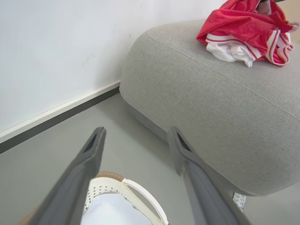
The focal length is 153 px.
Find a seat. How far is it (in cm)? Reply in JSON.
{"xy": [213, 103], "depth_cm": 35.2}
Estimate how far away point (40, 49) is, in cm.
36.1
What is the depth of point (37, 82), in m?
0.405
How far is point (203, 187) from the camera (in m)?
0.063
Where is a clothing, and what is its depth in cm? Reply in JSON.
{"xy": [242, 27], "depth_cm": 30.3}
